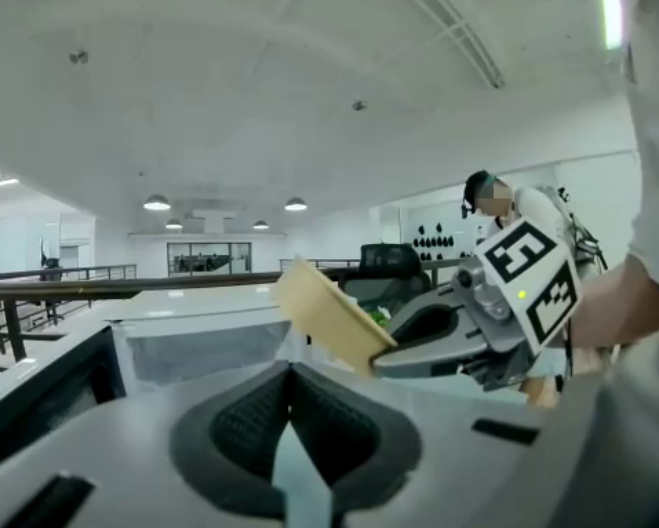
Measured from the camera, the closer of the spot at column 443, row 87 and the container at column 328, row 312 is the container at column 328, row 312.
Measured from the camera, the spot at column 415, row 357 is 0.17 metres away.
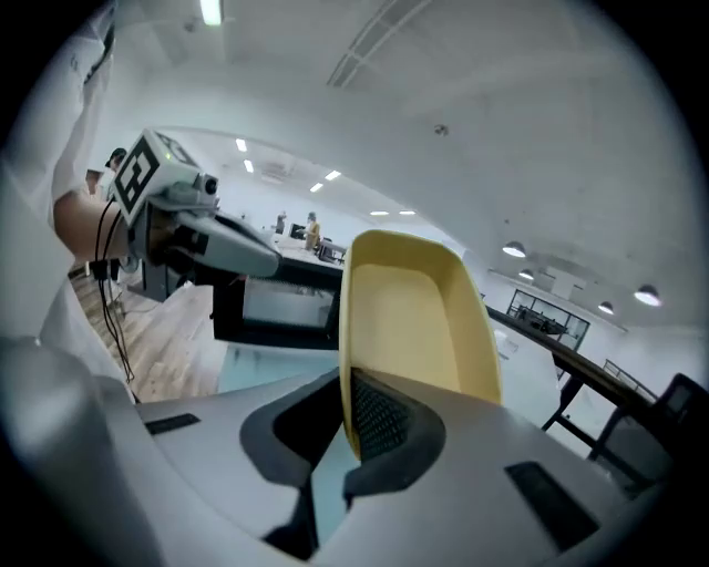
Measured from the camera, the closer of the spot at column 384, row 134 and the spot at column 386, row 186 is the spot at column 384, row 134.
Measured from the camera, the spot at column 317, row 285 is 0.39 metres away.
